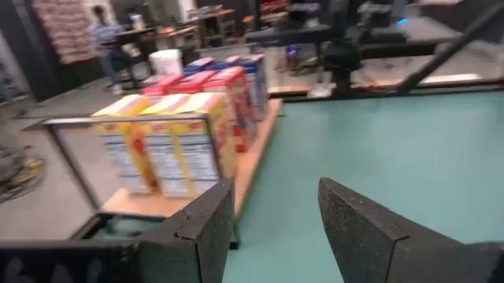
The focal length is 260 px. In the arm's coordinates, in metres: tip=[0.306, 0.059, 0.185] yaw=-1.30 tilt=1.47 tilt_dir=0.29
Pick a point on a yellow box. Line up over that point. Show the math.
Yellow box: at (121, 134)
Going straight down, the gripper lands: below the picture
Offset right in the picture ≈ -0.182 m
Offset up in the picture ≈ 0.195 m
Picture right, in the arm's axes = (cos(yaw), sin(yaw)) = (cos(-1.30), sin(-1.30)) = (0.267, -0.964)
Picture up, in the arm's axes = (-sin(yaw), cos(yaw)) = (0.964, 0.267)
Move = offset right · picture right + offset up · picture up = -0.182 · (0.267, -0.964) + 0.195 · (0.964, 0.267) = (0.139, 0.228) m
Target = tip + move = (0.306, 0.059) + (0.139, 0.228) = (0.445, 0.287) m
Length of the move = √(0.139² + 0.228²) = 0.267 m
Already lined up (within 0.02 m)? 0.267 ≥ 0.02, so no
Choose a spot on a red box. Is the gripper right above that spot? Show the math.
Red box: at (226, 82)
Going straight down, the gripper lands: below the picture
Offset right in the picture ≈ -0.055 m
Offset up in the picture ≈ 0.282 m
Picture right, in the arm's axes = (cos(yaw), sin(yaw)) = (cos(-1.30), sin(-1.30)) = (0.267, -0.964)
Picture up, in the arm's axes = (-sin(yaw), cos(yaw)) = (0.964, 0.267)
Move = offset right · picture right + offset up · picture up = -0.055 · (0.267, -0.964) + 0.282 · (0.964, 0.267) = (0.257, 0.128) m
Target = tip + move = (0.306, 0.059) + (0.257, 0.128) = (0.563, 0.187) m
Length of the move = √(0.257² + 0.128²) = 0.287 m
Lined up (within 0.02 m)? 0.287 ≥ 0.02, so no
